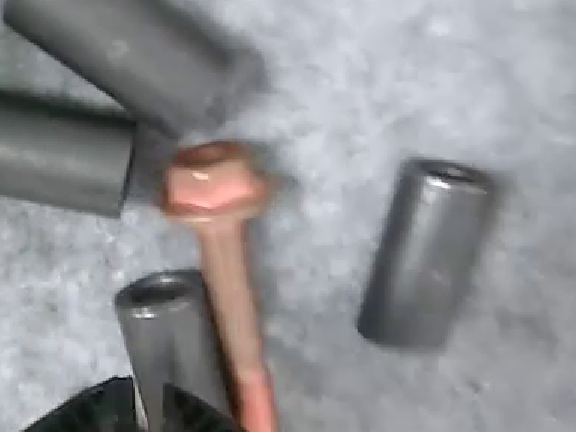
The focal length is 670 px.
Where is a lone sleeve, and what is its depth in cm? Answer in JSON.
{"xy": [426, 251], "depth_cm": 12.6}
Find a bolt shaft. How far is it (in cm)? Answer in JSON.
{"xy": [234, 305], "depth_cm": 13.3}
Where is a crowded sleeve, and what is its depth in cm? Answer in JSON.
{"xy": [174, 339], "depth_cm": 13.0}
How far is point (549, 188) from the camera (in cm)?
13.4
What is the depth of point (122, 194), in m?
0.116
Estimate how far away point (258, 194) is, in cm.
12.1
